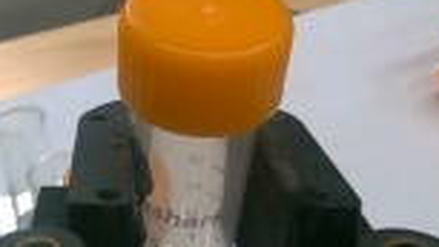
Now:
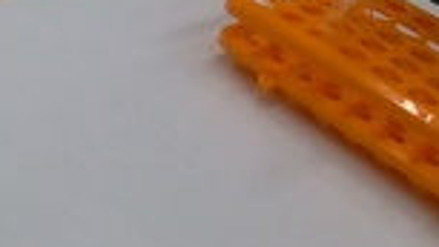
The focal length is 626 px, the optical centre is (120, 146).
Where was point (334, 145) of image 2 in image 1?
out of view
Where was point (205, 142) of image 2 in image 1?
[437, 186]
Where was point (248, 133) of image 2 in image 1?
out of view
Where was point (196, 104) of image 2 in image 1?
[421, 145]
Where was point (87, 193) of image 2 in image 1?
hidden
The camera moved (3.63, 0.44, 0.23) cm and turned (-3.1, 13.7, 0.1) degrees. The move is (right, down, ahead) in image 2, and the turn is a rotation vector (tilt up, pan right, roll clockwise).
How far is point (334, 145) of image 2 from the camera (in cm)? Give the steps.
Match in image 1: out of view, so can't triangulate
Estimated depth: about 36.8 cm
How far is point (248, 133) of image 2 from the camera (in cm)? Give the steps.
Match in image 1: out of view, so can't triangulate
Estimated depth: about 36.3 cm
